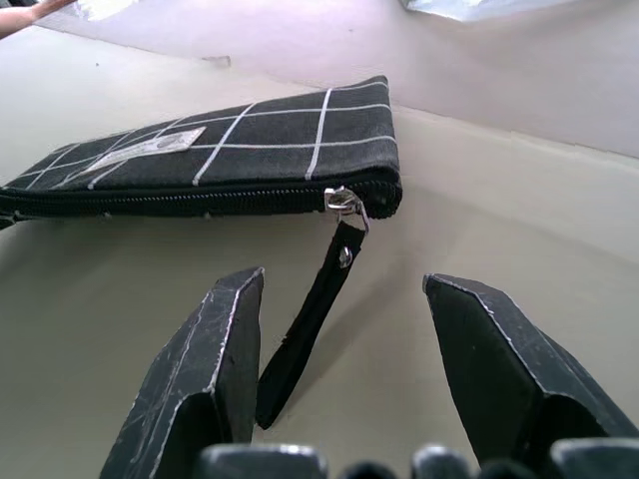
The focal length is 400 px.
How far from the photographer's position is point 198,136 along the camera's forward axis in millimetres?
171

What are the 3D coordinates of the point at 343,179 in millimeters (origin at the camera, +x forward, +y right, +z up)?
(113, 8, 17)

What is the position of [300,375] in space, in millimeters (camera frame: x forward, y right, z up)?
(125, -4, -43)

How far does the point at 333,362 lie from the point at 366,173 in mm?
59

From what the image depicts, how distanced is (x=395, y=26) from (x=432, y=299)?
23.8 centimetres

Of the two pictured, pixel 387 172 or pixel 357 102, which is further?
pixel 357 102

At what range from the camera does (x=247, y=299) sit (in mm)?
76

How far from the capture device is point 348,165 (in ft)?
0.39

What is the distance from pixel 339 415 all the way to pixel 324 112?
112 millimetres

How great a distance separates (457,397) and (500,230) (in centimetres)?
8.4

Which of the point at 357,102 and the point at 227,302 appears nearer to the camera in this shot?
the point at 227,302

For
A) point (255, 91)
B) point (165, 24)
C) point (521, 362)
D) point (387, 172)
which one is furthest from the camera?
point (165, 24)

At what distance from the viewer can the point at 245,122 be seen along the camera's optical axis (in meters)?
0.16

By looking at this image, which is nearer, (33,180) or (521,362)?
(521,362)

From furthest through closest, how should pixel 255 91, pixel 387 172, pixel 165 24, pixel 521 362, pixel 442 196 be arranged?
pixel 165 24, pixel 255 91, pixel 442 196, pixel 387 172, pixel 521 362

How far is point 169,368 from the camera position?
0.197 ft

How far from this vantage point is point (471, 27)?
0.25 m

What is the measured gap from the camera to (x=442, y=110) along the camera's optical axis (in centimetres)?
20.4

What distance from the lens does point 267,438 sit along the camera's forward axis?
0.12 m

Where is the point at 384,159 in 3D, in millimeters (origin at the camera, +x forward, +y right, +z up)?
(117, 21, 24)

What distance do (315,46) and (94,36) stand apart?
25.1 centimetres

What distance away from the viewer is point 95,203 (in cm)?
14.9

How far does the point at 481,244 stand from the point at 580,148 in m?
0.08
